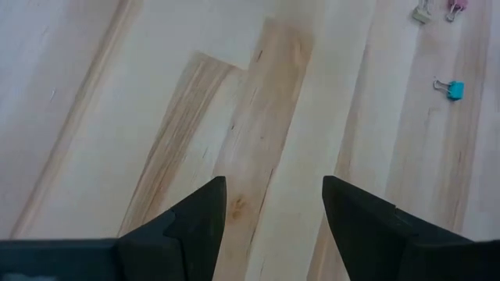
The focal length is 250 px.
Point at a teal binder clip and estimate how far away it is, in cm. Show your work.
Location: (454, 88)
Edge pixels: (436, 89), (463, 91)
Apparent size = √((463 − 436)² + (91 − 89)²) = 27 px
Physical size ≈ 2.4 cm
Distance from the camera = focal length × physical size ÷ apparent size = 250 × 2.4 ÷ 27 = 22.2 cm
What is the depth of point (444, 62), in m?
0.23
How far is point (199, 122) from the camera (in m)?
0.18
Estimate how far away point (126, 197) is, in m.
0.16
